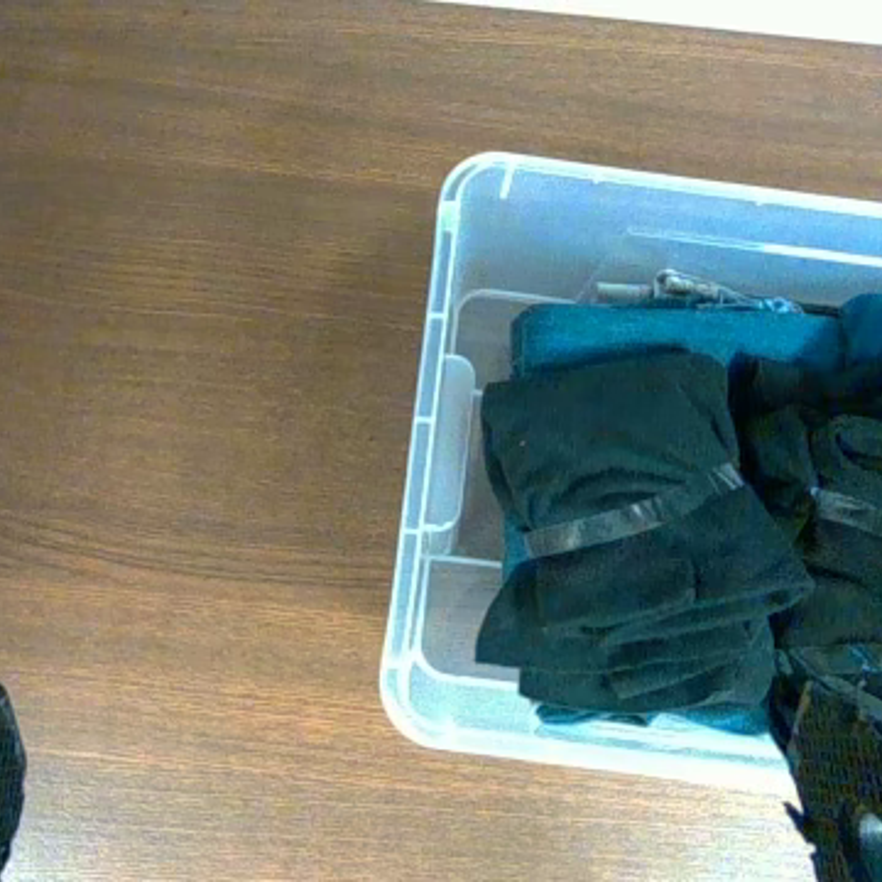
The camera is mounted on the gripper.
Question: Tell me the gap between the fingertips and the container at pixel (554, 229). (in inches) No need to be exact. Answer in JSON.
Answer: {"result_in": 15}

